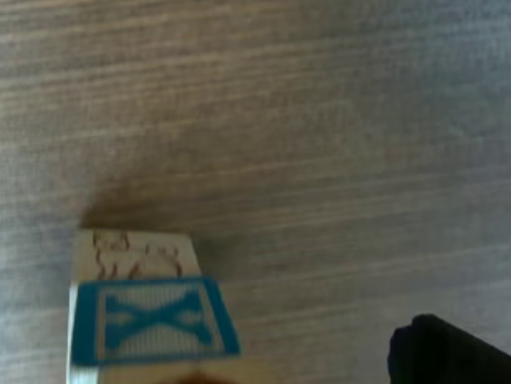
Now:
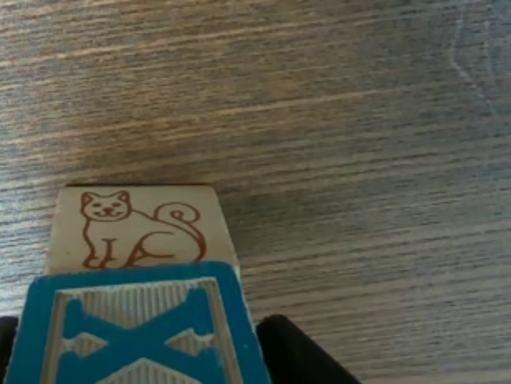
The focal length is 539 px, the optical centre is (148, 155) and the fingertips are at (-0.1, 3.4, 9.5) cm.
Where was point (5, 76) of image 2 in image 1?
[25, 152]
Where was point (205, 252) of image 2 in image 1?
[181, 274]
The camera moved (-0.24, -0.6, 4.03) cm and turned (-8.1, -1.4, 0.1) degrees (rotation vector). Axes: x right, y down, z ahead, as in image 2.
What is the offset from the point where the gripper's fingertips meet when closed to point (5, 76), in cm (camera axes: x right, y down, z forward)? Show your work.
Same point in image 1: (25, 152)
Lens distortion: small
Without the rotation = (25, 152) rotated by (8.1, 1.4, -0.1) degrees = (37, 76)
Disparity in x = 37 − 5 = 32 px
Pixels from centre = 37 − 148 = -111 px
Depth = (focal length × move right − pixels from centre × move ahead) ÷ disparity = (539 × (-0.24) − (-111) × 4.03) ÷ 32 = (-129.36 − (-447.33)) ÷ 32 = 317.97 ÷ 32 = 9.9 cm
Right of the camera = (x − centre x) × depth ÷ focal length = (5 − 148) × 9.9 ÷ 539 = -2.6 cm
Down from the camera = (y − centre y) × depth ÷ focal length = (76 − 155) × 9.9 ÷ 539 = -1.5 cm
From the fingertips = (right, down, depth) − fingertips = (-2.6, -1.5, 9.9) − (-0.1, 3.4, 9.5) = (-2.5, -4.9, 0.4) cm
Would closing now pinch that exact spot? no
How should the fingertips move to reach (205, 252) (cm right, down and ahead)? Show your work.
Same point in image 1: (181, 274)
Lens distortion: small
Without the rotation = (181, 274) rotated by (8.1, 1.4, -0.1) degrees = (194, 196)
Disparity in y = 196 − 252 = -56 px
Pixels from centre = 196 − 155 = 41 px
Depth = (focal length × move down − pixels from centre × move ahead) ÷ disparity = (539 × (-0.6) − 41 × 4.03) ÷ (-56) = (-323.4 − 165.23) ÷ (-56) = -488.63 ÷ (-56) = 8.7 cm
Right of the camera = (x − centre x) × depth ÷ focal length = (205 − 148) × 8.7 ÷ 539 = 0.9 cm
Down from the camera = (y − centre y) × depth ÷ focal length = (252 − 155) × 8.7 ÷ 539 = 1.6 cm
From the fingertips = (right, down, depth) − fingertips = (0.9, 1.6, 8.7) − (-0.1, 3.4, 9.5) = (1.0, -1.8, -0.8) cm
Would closing now pinch that exact spot? no
